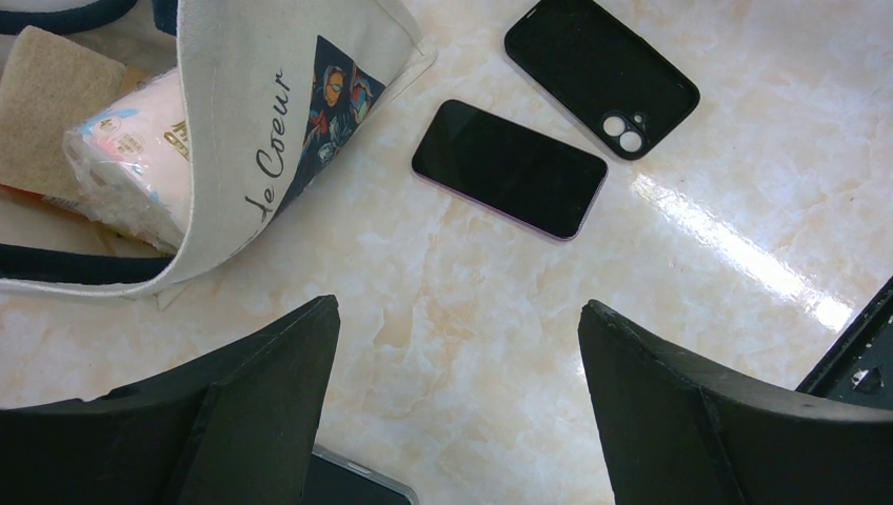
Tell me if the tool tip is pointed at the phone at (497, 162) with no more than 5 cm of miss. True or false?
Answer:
False.
